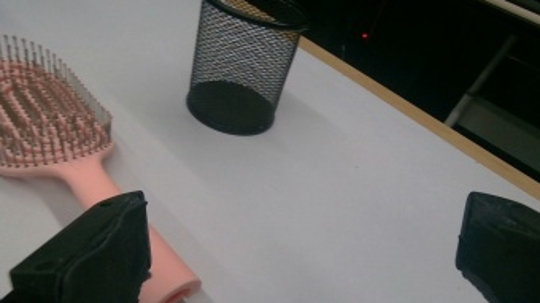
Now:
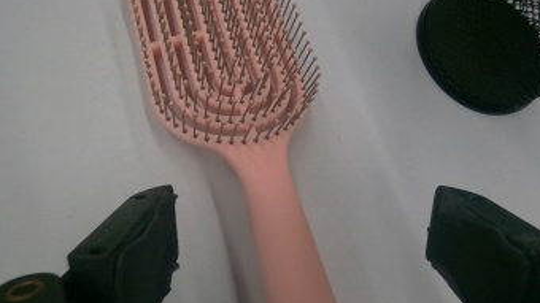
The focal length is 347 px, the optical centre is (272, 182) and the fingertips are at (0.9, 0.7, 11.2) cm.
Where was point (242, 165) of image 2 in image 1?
[66, 173]
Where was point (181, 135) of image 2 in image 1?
[15, 170]
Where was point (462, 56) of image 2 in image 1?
[218, 109]
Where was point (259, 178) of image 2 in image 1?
[82, 178]
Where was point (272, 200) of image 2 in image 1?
[96, 192]
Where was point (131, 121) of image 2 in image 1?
out of view
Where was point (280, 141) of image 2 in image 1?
[93, 156]
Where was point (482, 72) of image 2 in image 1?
[233, 114]
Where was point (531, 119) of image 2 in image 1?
[275, 133]
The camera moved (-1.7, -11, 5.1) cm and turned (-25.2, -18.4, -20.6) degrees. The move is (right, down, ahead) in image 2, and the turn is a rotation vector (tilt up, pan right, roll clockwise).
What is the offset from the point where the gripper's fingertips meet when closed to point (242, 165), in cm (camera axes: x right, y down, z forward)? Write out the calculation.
Match in image 1: (66, 173)
Lens distortion: small
Without the rotation = (66, 173) rotated by (25.2, 18.4, 20.6) degrees = (220, -36)
Shift in y = -36 - 165 = -201 px
Pixels from centre = -36 - 182 = -218 px
Depth = (focal length * move down - pixels from centre * move ahead) / shift = (347 * (-11) - (-218) * 5.1) / (-201) = (-3817 - (-1111.8)) / (-201) = -2705.2 / (-201) = 13.5 cm
Right of the camera = (x - centre x) * depth / focal length = (242 - 272) * 13.5 / 347 = -1.2 cm
Down from the camera = (y - centre y) * depth / focal length = (165 - 182) * 13.5 / 347 = -0.7 cm
Offset = (right, down, depth) - fingertips = (-1.2, -0.7, 13.5) - (0.9, 0.7, 11.2) = (-2.1, -1.4, 2.3) cm
Between the fingers? no
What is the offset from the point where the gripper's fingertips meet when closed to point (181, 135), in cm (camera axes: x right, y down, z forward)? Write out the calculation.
Match in image 1: (15, 170)
Lens distortion: small
Without the rotation = (15, 170) rotated by (25.2, 18.4, 20.6) degrees = (178, -53)
Shift in y = -53 - 135 = -188 px
Pixels from centre = -53 - 182 = -235 px
Depth = (focal length * move down - pixels from centre * move ahead) / shift = (347 * (-11) - (-235) * 5.1) / (-188) = (-3817 - (-1198.5)) / (-188) = -2618.5 / (-188) = 13.9 cm
Right of the camera = (x - centre x) * depth / focal length = (181 - 272) * 13.9 / 347 = -3.6 cm
Down from the camera = (y - centre y) * depth / focal length = (135 - 182) * 13.9 / 347 = -1.9 cm
Offset = (right, down, depth) - fingertips = (-3.6, -1.9, 13.9) - (0.9, 0.7, 11.2) = (-4.5, -2.6, 2.7) cm
Between the fingers? no
